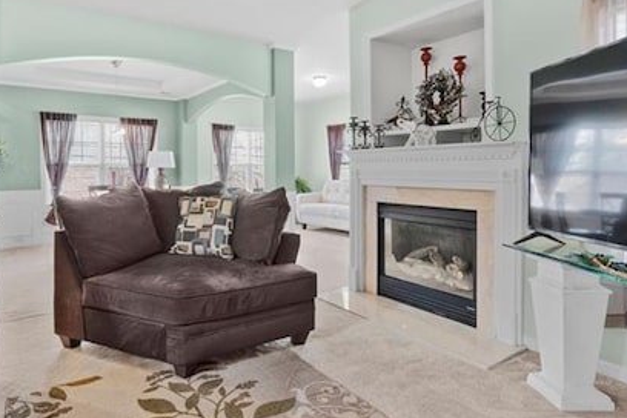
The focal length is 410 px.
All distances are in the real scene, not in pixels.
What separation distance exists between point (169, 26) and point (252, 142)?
15.1ft

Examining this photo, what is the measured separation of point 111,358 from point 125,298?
0.43 meters

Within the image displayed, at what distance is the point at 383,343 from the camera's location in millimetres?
2773

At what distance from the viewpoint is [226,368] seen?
232 centimetres

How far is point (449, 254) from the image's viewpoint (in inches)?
131

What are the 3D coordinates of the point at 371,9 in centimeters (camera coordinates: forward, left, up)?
(365, -49, 177)

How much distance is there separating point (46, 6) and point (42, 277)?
8.84 feet

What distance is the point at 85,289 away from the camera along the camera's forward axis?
2.32 m

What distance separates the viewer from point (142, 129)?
7157 mm

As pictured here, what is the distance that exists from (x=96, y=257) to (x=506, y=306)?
2.59 m

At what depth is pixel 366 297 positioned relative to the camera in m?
3.69

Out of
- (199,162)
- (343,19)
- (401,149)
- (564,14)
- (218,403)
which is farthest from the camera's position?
(199,162)

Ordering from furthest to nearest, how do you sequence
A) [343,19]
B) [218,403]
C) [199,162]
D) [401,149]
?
[199,162], [343,19], [401,149], [218,403]

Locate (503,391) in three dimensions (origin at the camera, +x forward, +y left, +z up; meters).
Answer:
(2.25, -0.92, -0.90)

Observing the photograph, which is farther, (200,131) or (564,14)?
(200,131)

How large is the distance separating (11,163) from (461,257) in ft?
20.8

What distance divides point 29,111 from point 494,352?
682 cm

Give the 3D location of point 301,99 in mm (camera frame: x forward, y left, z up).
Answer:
(8594, 284, 2327)

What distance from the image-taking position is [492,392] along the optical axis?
7.33ft

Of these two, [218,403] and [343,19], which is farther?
[343,19]

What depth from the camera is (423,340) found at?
2846 mm

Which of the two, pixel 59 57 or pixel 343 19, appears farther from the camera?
pixel 343 19

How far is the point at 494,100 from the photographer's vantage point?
2854 millimetres
